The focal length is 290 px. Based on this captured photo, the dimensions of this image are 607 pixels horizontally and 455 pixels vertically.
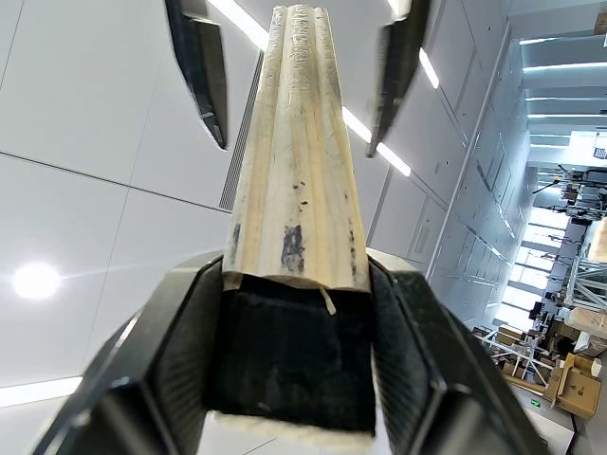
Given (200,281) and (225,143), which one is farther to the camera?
(225,143)

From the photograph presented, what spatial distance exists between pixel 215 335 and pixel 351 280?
40mm

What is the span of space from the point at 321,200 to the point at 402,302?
0.038m

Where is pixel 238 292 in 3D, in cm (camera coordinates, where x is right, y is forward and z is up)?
(-1.8, 8.0, -1.4)

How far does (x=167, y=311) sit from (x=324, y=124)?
0.279 ft

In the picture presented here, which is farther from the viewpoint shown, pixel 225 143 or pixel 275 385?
pixel 225 143

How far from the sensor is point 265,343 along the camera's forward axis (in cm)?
7.7

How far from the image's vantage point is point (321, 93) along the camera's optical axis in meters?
0.119

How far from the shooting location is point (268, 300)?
0.259 ft

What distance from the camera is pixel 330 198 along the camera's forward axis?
0.286ft

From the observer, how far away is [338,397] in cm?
7.4

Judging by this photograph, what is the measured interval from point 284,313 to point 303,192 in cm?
3.5

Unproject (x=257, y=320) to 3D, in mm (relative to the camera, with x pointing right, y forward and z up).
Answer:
(-13, 78, -21)

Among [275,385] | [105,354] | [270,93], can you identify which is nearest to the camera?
[105,354]

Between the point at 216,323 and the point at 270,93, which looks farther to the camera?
the point at 270,93

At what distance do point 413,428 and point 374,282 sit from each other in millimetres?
33

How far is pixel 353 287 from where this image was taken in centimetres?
7.6

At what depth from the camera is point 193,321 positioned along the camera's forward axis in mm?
66

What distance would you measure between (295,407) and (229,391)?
1.7 centimetres

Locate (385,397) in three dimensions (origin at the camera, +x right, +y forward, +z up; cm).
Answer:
(1.9, 6.9, -3.7)

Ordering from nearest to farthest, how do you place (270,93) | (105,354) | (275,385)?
(105,354)
(275,385)
(270,93)

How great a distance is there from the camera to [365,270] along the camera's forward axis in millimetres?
82

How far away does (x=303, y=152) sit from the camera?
0.097 m
